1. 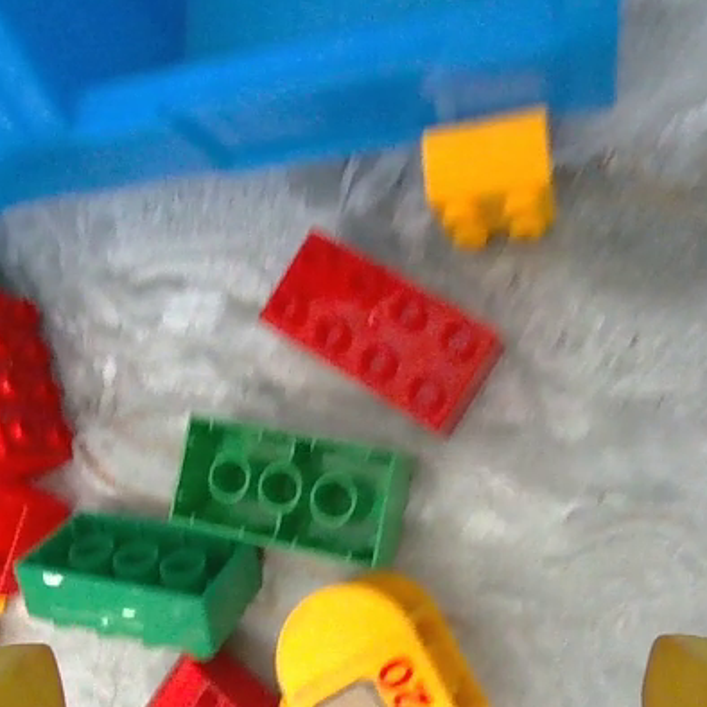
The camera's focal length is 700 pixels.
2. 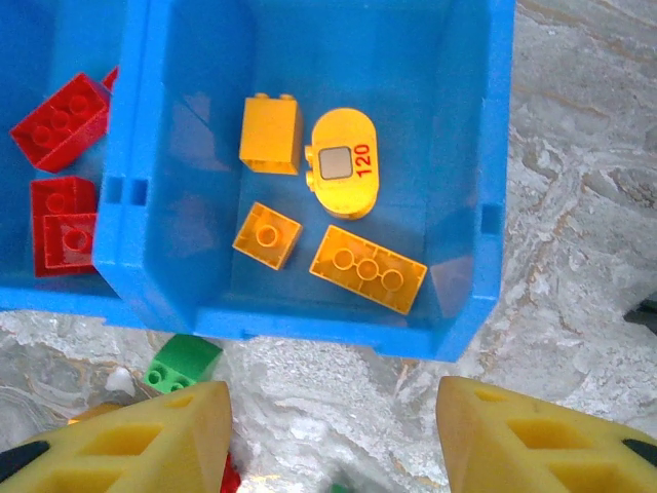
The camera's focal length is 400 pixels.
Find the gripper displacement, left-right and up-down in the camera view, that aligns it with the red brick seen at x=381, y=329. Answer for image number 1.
Right 0.9 cm, up 0.9 cm.
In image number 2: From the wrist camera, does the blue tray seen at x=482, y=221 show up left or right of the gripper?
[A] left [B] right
[B] right
